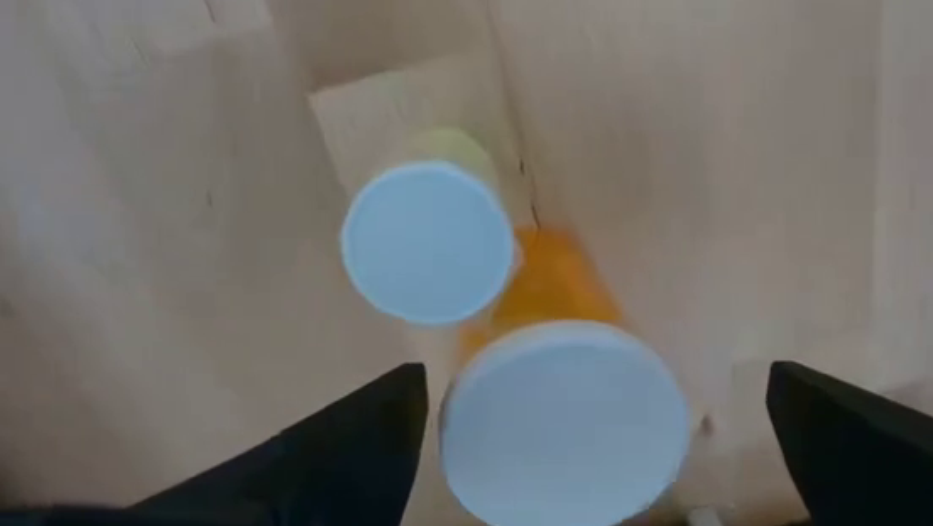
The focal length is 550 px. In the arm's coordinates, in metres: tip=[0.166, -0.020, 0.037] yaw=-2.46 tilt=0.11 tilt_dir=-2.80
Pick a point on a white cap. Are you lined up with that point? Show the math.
White cap: pixel (565, 428)
Going straight down, the gripper lands at: (589, 389)
Offset right in the picture ~ -0.007 m
Offset up in the picture ~ 0.003 m
Picture right, in the arm's axes = (cos(yaw), sin(yaw)) = (cos(-2.46), sin(-2.46)) = (-0.777, -0.630)
Picture up, in the arm's axes = (-sin(yaw), cos(yaw)) = (0.630, -0.777)
Move = offset right * picture right + offset up * picture up = -0.007 * (-0.777, -0.630) + 0.003 * (0.630, -0.777) = (0.007, 0.002) m
Target = tip + move = (0.166, -0.020) + (0.007, 0.002) = (0.173, -0.018) m
Distance to move = sqrt(0.007**2 + 0.002**2) = 0.007 m
Lined up (within 0.02 m)? 0.007 < 0.02, so yes
